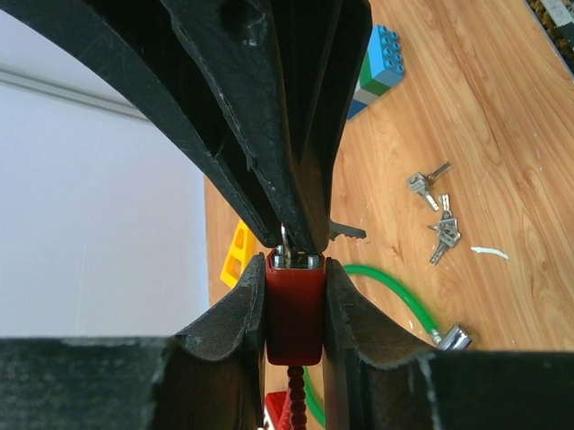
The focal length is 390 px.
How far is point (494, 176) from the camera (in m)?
0.330
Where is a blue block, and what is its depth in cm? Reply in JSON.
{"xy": [384, 48], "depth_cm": 42.8}
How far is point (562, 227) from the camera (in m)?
0.281
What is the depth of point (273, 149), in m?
0.096
